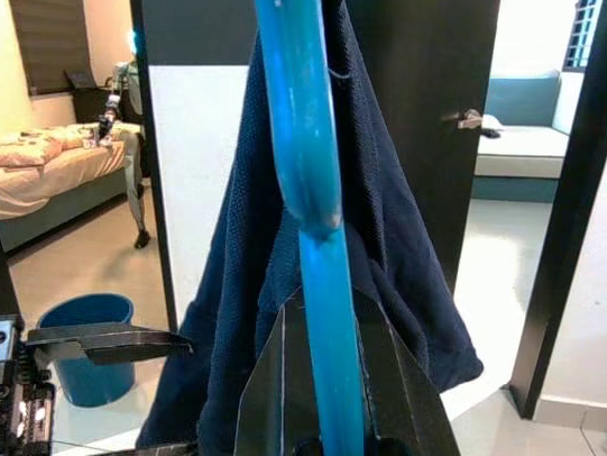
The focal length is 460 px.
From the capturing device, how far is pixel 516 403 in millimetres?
1294

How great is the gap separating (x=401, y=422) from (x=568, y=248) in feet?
3.961

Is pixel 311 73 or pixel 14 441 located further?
pixel 14 441

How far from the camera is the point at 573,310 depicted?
1129mm

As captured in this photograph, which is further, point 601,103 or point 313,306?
point 601,103

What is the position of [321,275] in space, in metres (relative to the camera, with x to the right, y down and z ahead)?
(0.002, 0.006, 0.062)

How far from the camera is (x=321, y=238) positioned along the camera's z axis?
0.061m

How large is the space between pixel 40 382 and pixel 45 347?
0.018 meters

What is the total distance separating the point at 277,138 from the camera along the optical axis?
2.38 inches

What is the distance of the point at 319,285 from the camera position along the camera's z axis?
6.2cm

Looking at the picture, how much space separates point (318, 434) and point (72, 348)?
19.8cm

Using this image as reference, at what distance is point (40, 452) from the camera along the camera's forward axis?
0.666ft

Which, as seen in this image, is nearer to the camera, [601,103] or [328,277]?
[328,277]

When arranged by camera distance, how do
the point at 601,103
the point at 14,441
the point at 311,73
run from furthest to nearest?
1. the point at 601,103
2. the point at 14,441
3. the point at 311,73

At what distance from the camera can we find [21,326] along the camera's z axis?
20.9 centimetres

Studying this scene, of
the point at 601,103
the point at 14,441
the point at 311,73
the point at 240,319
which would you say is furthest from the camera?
the point at 601,103

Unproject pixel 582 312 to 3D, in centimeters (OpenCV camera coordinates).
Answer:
(68.7, 20.8, 112.6)

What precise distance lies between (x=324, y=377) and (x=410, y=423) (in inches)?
0.61

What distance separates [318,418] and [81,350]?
0.645 ft

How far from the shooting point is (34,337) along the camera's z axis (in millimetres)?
215

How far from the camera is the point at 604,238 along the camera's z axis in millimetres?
1063

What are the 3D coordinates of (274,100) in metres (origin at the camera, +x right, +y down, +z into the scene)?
(-0.004, -0.017, 0.060)

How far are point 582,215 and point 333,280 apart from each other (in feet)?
3.913
